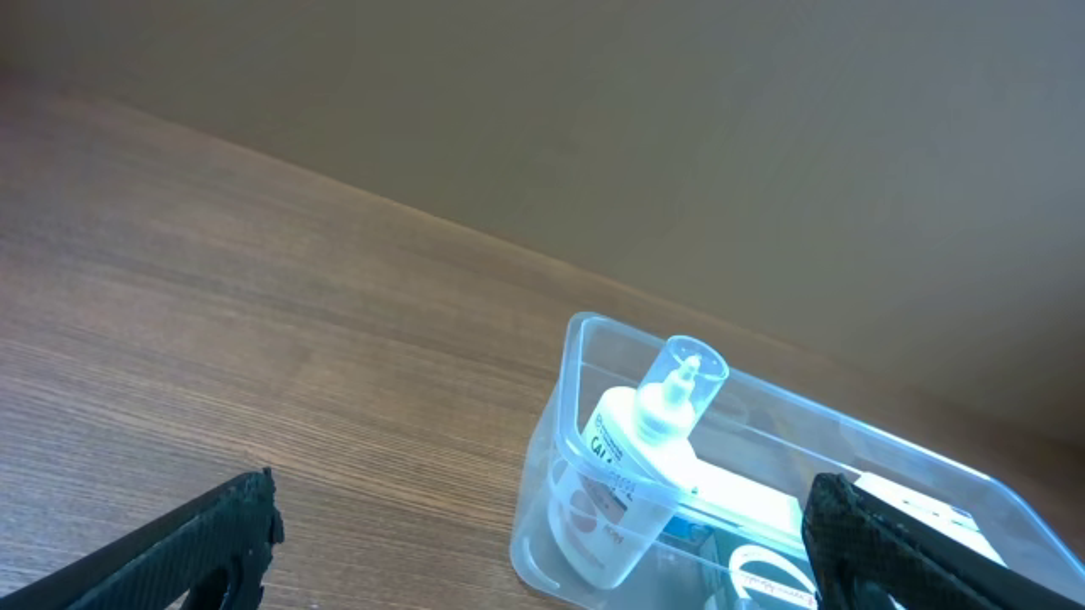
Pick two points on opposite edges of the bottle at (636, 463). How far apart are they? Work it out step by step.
True size: about 12.2 cm
Edge pixels: (576, 568), (705, 345)
Apparent size = sqrt((705 - 576)^2 + (568 - 345)^2) = 258 px
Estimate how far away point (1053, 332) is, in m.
0.715
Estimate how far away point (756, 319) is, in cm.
69.1
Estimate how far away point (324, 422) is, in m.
0.312
